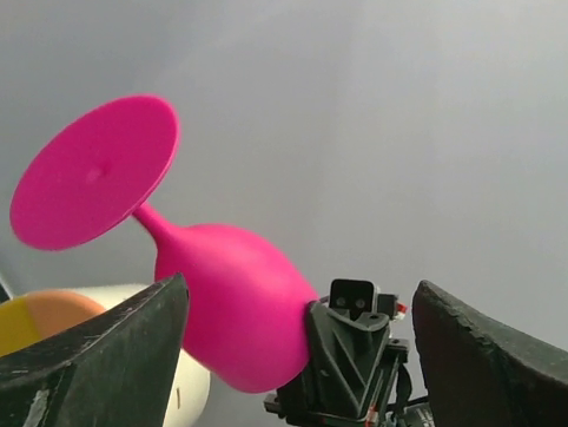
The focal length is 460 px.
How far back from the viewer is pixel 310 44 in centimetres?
65.3

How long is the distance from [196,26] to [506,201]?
0.50 metres

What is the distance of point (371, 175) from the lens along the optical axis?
2.132 ft

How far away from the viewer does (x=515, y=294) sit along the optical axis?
62.9 cm

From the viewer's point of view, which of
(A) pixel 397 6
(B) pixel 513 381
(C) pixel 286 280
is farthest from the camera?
(A) pixel 397 6

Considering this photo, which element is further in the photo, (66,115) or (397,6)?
(66,115)

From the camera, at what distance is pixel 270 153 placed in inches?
26.40

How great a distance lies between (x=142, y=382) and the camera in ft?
0.36

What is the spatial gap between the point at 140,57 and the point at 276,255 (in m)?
0.54

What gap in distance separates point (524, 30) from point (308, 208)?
375 millimetres

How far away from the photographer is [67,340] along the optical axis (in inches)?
3.82

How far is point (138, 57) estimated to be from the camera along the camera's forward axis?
69.4 cm

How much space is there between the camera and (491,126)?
0.62 metres

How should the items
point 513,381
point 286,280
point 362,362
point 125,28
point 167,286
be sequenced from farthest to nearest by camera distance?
point 125,28 > point 362,362 > point 286,280 > point 167,286 > point 513,381

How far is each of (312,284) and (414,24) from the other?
388mm

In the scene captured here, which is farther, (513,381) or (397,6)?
(397,6)

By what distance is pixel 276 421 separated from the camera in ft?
2.34

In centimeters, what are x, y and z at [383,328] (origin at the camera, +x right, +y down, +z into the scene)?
(7.4, 8.5, 33.7)

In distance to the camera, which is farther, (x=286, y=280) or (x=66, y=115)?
(x=66, y=115)

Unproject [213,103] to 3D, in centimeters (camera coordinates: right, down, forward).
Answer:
(-10.1, -15.9, 67.9)

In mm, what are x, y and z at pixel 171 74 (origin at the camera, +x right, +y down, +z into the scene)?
(-163, -201, 687)

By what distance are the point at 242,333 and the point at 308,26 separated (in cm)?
53.0

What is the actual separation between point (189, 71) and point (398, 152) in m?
0.32
